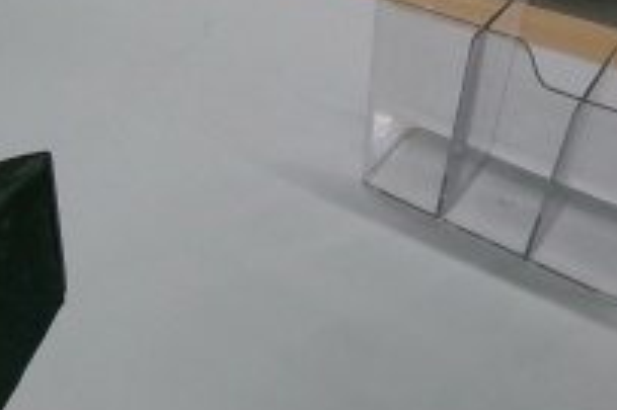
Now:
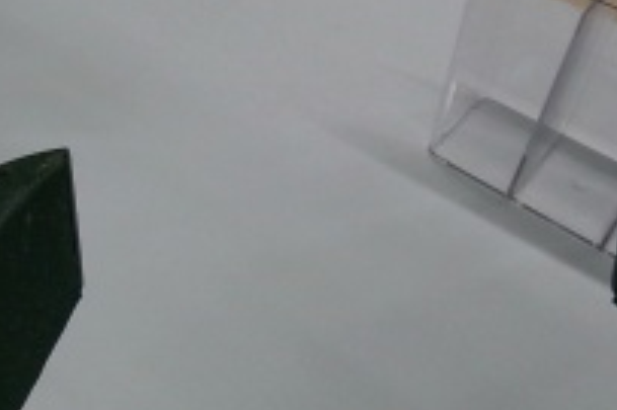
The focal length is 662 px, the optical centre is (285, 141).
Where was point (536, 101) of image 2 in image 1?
[449, 125]
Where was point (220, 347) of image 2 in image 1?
[163, 384]
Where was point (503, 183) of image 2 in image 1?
[430, 205]
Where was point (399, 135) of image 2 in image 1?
[335, 168]
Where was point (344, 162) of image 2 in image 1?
[283, 199]
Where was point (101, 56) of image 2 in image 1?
[50, 118]
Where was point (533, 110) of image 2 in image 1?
[449, 134]
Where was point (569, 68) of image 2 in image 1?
[471, 91]
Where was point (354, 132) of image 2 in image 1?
[292, 169]
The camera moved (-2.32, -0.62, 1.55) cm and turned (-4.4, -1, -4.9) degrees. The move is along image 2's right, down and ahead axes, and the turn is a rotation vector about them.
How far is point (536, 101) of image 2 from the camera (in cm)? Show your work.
Match in image 1: (449, 125)
Lens distortion: small
With the camera's turn undone = (449, 125) rotated by (4.4, 1, 4.9) degrees = (465, 89)
Disparity in x = 465 - 536 = -71 px
Pixels from centre = 465 - 285 = 180 px
Depth = (focal length * move right - pixels from centre * move ahead) / disparity = (662 * (-2.32) - 180 * 1.55) / (-71) = (-1535.84 - 279) / (-71) = -1814.84 / (-71) = 25.6 cm
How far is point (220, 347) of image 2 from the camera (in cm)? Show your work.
Match in image 1: (163, 384)
Lens distortion: small
With the camera's turn undone = (163, 384) rotated by (4.4, 1, 4.9) degrees = (160, 317)
Disparity in x = 160 - 220 = -60 px
Pixels from centre = 160 - 285 = -125 px
Depth = (focal length * move right - pixels from centre * move ahead) / disparity = (662 * (-2.32) - (-125) * 1.55) / (-60) = (-1535.84 - (-193.75)) / (-60) = -1342.09 / (-60) = 22.4 cm
